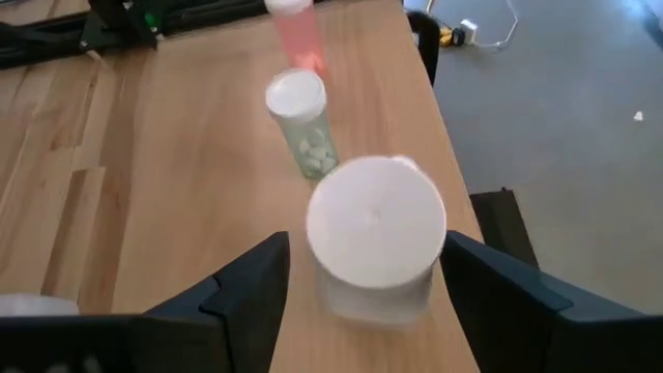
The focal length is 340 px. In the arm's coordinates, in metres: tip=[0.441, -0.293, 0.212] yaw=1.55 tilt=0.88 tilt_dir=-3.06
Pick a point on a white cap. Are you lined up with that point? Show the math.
White cap: pixel (295, 94)
Spot straight below the gripper: (371, 244)
Error right in the image ≈ -0.029 m
Error up in the image ≈ 0.069 m
Image right, in the arm's axes = (cos(yaw), sin(yaw)) = (cos(1.55), sin(1.55)) = (0.021, 1.000)
Image up, in the arm's axes = (-sin(yaw), cos(yaw)) = (-1.000, 0.021)
Move = error right × image right + error up × image up = -0.029 × (0.021, 1.000) + 0.069 × (-1.000, 0.021) = (-0.070, -0.028) m
New position = tip + move = (0.441, -0.293) + (-0.070, -0.028) = (0.371, -0.321) m
Distance to move = √((-0.070)² + (-0.028)²) = 0.075 m
Lined up (within 0.02 m)? 0.075 ≥ 0.02, so no
